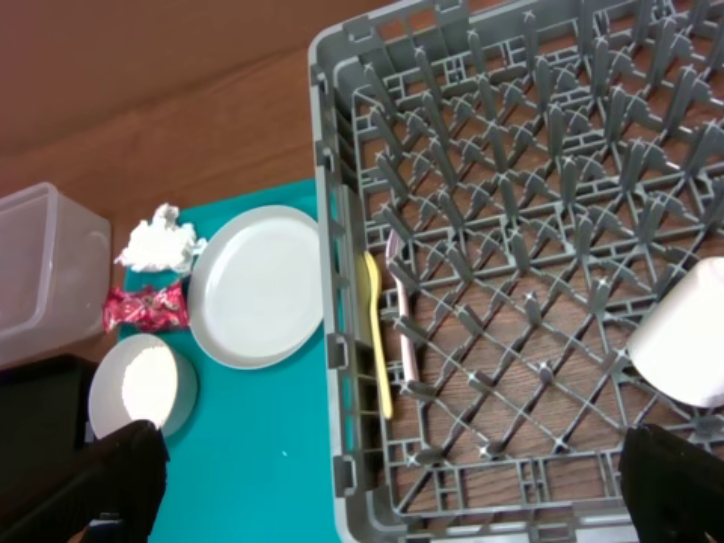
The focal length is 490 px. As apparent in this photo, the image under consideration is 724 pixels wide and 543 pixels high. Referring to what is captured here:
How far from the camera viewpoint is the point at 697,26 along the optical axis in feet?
1.465

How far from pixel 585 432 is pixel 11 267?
790 millimetres

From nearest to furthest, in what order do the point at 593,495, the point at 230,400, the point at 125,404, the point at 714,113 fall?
the point at 593,495
the point at 714,113
the point at 230,400
the point at 125,404

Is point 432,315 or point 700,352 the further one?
point 432,315

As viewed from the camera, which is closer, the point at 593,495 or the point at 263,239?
the point at 593,495

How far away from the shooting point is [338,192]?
484mm

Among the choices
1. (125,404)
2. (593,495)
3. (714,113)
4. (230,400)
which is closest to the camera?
(593,495)

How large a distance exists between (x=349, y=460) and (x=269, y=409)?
15.7cm

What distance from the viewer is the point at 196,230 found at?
0.625m

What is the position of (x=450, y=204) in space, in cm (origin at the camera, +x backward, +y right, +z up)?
(-44.1, 8.1, 6.1)

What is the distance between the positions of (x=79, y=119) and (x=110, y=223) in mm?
219

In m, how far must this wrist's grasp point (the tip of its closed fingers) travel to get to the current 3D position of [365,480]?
0.326

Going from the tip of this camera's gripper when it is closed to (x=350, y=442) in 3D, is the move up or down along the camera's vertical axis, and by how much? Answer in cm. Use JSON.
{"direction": "down", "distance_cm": 10.2}

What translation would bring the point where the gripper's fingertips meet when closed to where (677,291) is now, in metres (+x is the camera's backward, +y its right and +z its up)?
(-0.226, 0.211, 0.020)

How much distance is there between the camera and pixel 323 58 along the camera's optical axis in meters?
0.520

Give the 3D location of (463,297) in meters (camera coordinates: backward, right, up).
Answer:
(-0.465, 0.098, -0.025)

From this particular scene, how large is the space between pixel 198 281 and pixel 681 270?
49.6 cm

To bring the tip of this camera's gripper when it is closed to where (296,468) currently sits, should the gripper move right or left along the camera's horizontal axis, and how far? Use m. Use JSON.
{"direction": "left", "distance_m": 0.069}

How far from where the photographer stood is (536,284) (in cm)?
44.3

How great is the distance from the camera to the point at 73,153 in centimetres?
78.5

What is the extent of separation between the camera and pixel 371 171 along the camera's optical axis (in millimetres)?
528

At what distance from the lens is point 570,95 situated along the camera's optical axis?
47.8 cm

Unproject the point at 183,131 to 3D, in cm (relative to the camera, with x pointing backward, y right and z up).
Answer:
(-70.5, -25.1, 19.7)

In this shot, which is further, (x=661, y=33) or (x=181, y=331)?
(x=181, y=331)

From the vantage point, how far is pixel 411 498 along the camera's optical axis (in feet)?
1.385

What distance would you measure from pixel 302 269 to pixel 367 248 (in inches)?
3.63

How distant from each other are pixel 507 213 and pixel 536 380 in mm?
158
